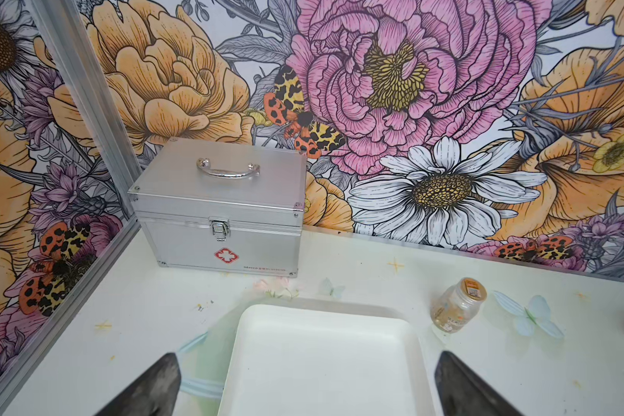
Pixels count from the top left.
Suppose the gripper extends 40 cm forward. Do the fingertips end up short of the point level with the silver case at pixel <183, 201>? Return a boolean.
false

Across the image, toward the white storage tray at pixel <328, 387>, which way does the silver case at pixel <183, 201> need to go? Left or right?
right

In the image, should the white storage tray at pixel <328, 387> move up or down to reach the silver case at pixel <183, 201>?
up

